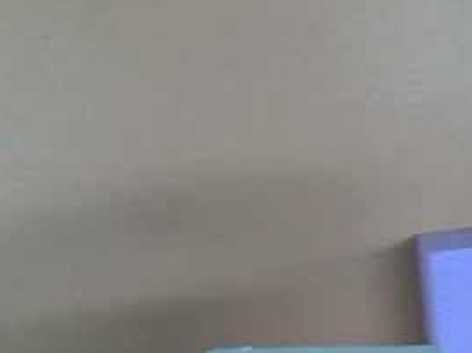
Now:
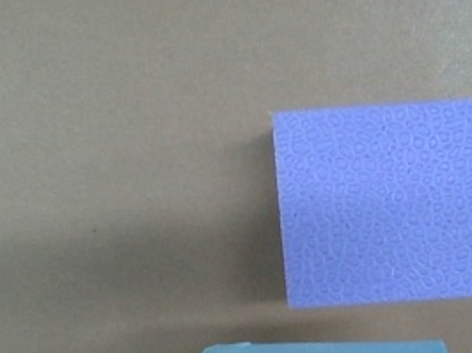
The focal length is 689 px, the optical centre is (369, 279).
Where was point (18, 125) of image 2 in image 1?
[240, 243]
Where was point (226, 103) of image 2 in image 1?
[381, 222]
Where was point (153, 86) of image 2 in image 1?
[332, 213]
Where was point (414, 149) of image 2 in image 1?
out of view
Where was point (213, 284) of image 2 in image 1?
[373, 341]
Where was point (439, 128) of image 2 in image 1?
out of view
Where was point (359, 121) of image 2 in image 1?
out of view
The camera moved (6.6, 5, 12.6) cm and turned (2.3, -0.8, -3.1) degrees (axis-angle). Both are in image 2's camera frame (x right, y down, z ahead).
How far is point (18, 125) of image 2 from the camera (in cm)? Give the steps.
Match in image 1: (240, 243)
Lens distortion: small
Corrected for the turn = (240, 243) rotated by (-2.3, 0.8, 3.1) degrees = (251, 264)
Parallax in x = 251 − 18 = 233 px
Pixels from centre = 251 − 369 = -118 px
Depth = (focal length × move right − pixels from centre × move ahead) / parallax = (689 × 6.6 − (-118) × 12.6) / 233 = (4547.4 − (-1486.8)) / 233 = 6034.2 / 233 = 25.9 cm
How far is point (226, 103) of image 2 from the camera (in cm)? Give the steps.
Match in image 1: (381, 222)
Lens distortion: small
Corrected for the turn = (381, 222) rotated by (-2.3, 0.8, 3.1) degrees = (393, 251)
Parallax in x = 393 − 226 = 167 px
Pixels from centre = 393 − 369 = 24 px
Depth = (focal length × move right − pixels from centre × move ahead) / parallax = (689 × 6.6 − 24 × 12.6) / 167 = (4547.4 − 302.4) / 167 = 4245 / 167 = 25.4 cm
